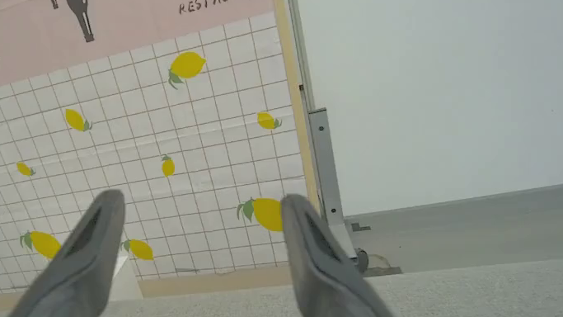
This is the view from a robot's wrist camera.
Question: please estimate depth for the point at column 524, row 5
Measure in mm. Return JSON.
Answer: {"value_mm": 917}

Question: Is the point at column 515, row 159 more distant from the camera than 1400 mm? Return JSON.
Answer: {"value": false}

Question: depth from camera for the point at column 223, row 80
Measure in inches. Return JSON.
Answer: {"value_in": 31.3}

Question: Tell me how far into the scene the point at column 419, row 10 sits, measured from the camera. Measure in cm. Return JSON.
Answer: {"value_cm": 91.5}

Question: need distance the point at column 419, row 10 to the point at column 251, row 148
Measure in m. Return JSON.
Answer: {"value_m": 0.444}

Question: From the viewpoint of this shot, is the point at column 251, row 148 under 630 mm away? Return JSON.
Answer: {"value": false}

